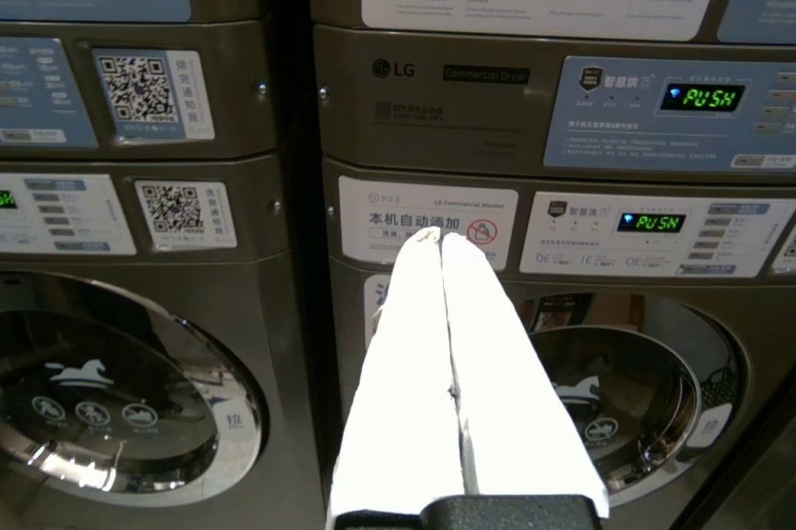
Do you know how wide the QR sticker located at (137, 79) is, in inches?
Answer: It measures about 2.5 inches.
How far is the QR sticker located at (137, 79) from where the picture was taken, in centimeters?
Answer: 48.9 centimeters.
